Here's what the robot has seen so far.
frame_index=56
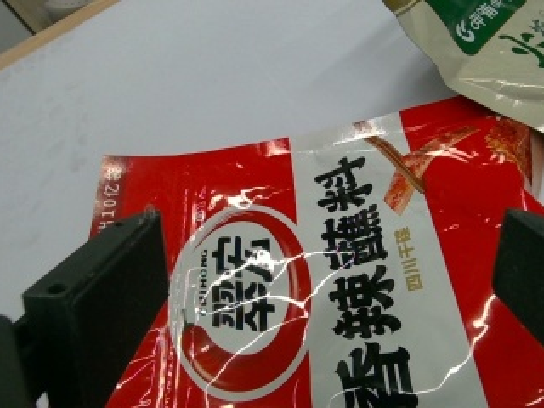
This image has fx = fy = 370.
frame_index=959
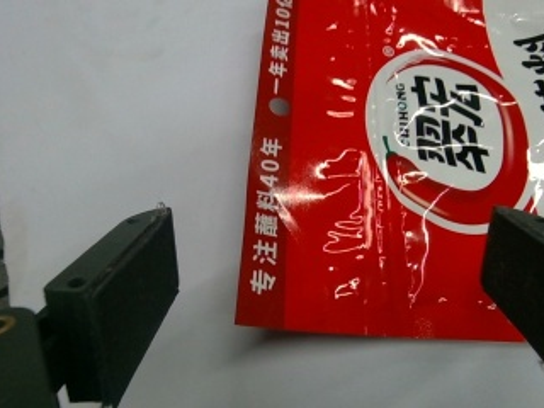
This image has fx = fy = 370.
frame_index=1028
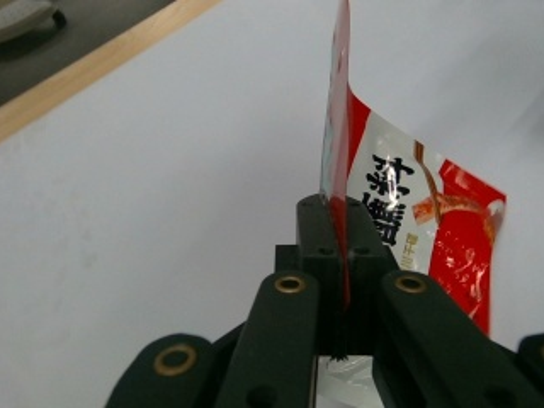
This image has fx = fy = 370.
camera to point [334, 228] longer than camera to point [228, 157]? No
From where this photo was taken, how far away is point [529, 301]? About 21.2 centimetres
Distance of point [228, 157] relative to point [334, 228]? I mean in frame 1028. About 22.4 centimetres
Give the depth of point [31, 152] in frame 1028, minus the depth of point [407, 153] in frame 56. 18.3 centimetres
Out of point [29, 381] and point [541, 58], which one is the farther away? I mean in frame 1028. Point [541, 58]
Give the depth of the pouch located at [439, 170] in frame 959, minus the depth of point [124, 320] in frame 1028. -11.5 centimetres
